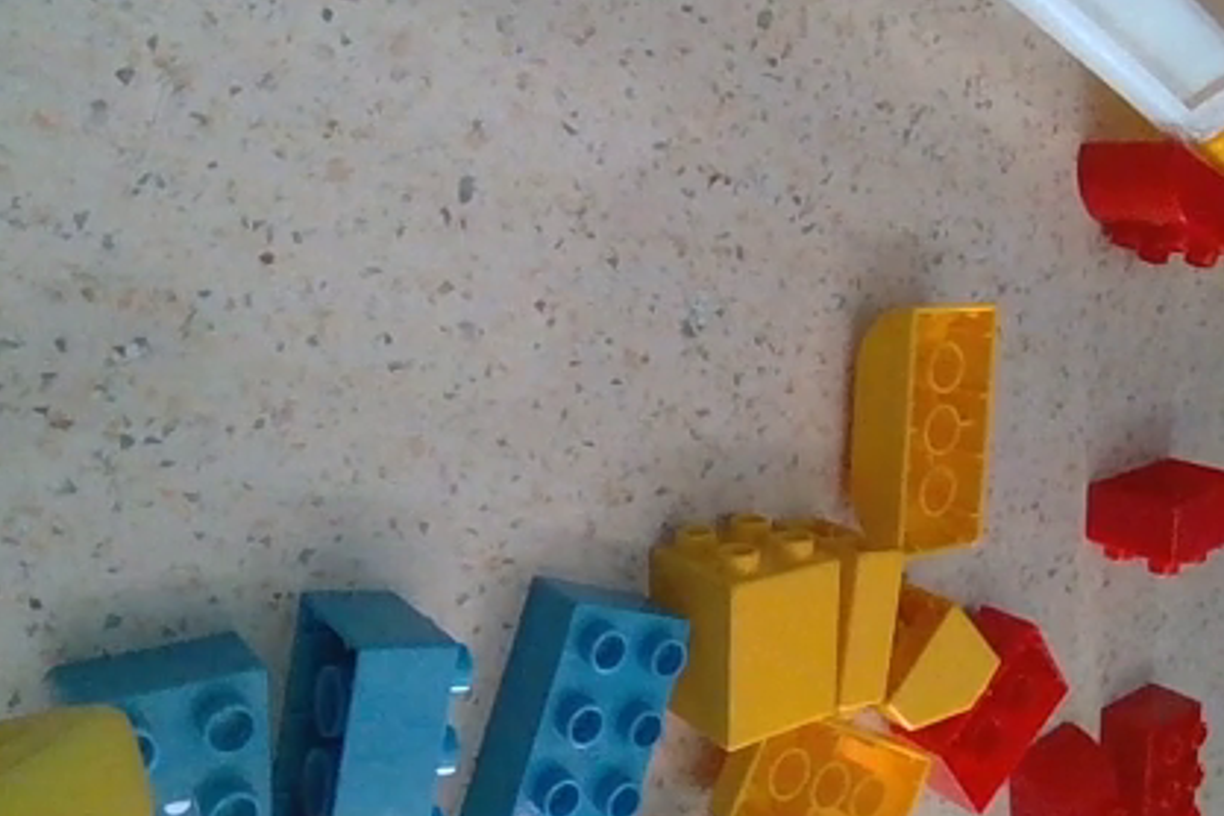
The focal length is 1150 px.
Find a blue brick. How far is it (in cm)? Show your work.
Position in the image: (576, 726)
Edges: (488, 723), (645, 771)
Apparent size = √((645 - 488)² + (771 - 723)²) = 164 px
Physical size ≈ 3.6 cm
Depth = focal length · physical size / apparent size = 1150 · 3.6 / 164 = 25.2 cm
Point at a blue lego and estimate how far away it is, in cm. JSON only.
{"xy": [368, 741], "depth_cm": 19.8}
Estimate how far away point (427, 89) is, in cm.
22.0
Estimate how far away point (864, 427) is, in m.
0.29
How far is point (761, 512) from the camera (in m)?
0.29
